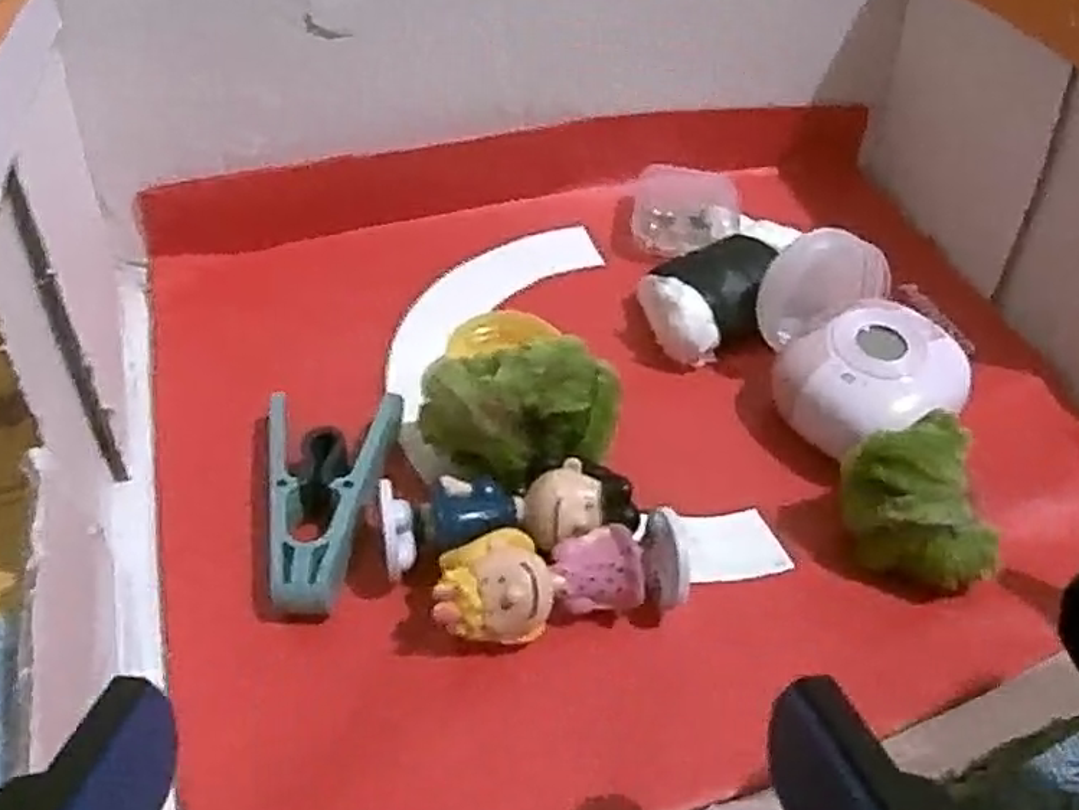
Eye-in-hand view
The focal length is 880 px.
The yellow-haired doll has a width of 22 mm.
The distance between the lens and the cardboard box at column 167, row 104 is 227 mm.
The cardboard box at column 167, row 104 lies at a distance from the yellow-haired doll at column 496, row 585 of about 165 mm.
